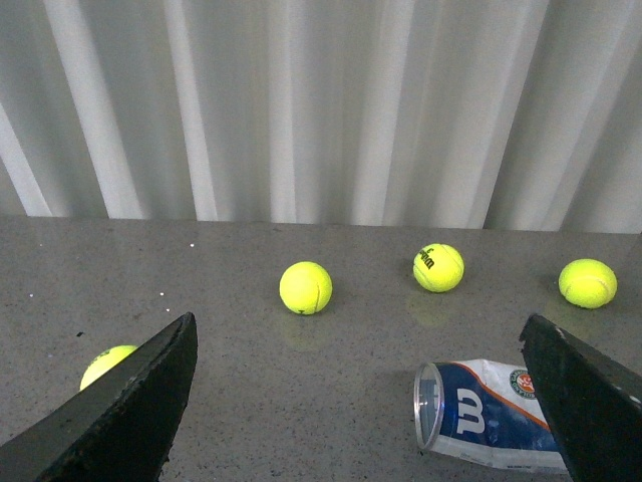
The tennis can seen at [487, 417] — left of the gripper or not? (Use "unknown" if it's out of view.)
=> No
